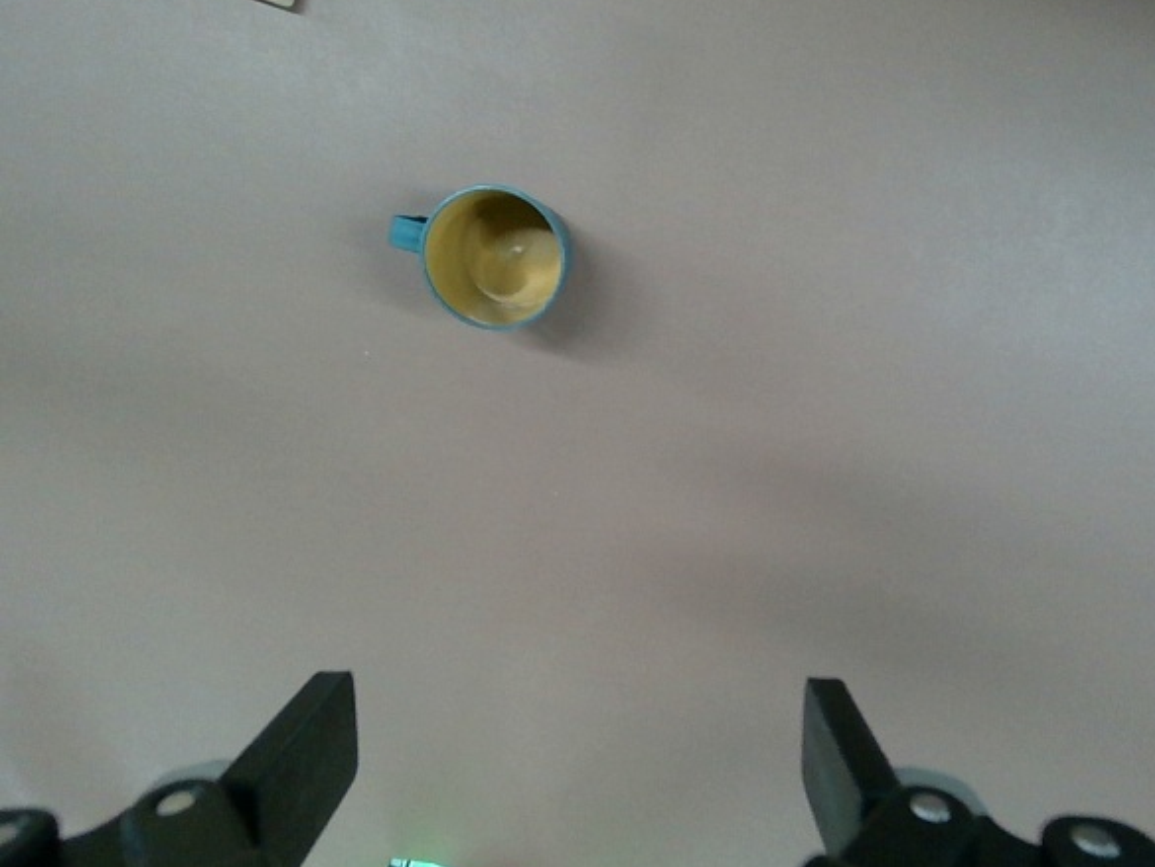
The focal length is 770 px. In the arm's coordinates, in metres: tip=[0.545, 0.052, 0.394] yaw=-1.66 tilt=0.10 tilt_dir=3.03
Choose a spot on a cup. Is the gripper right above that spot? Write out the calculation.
Cup: pixel (494, 245)
Where the gripper would land: (617, 379)
Error right in the image ≈ -0.083 m
Error up in the image ≈ 0.096 m
Image right, in the arm's axes = (cos(yaw), sin(yaw)) = (cos(-1.66), sin(-1.66)) = (-0.089, -0.996)
Image up, in the arm's axes = (-sin(yaw), cos(yaw)) = (0.996, -0.089)
Move = error right · image right + error up · image up = -0.083 · (-0.089, -0.996) + 0.096 · (0.996, -0.089) = (0.103, 0.074) m
New position = tip + move = (0.545, 0.052) + (0.103, 0.074) = (0.648, 0.126) m
Distance to move = √(0.103² + 0.074²) = 0.127 m
Lined up (within 0.02 m)? 0.127 ≥ 0.02, so no
